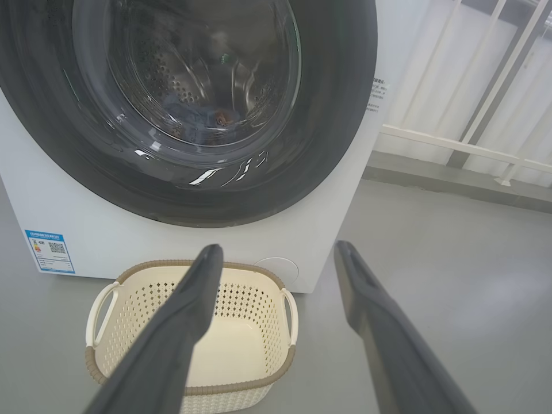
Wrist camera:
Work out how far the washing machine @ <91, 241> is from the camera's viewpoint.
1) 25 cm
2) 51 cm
2
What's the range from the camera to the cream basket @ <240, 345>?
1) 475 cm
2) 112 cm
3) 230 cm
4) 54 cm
4
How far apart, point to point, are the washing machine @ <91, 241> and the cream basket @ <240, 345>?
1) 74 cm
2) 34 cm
2
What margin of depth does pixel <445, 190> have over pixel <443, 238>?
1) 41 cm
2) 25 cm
1
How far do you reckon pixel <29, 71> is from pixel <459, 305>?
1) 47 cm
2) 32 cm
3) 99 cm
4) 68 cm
3
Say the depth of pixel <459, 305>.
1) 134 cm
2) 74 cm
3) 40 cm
2
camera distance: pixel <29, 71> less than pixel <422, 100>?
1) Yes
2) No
1
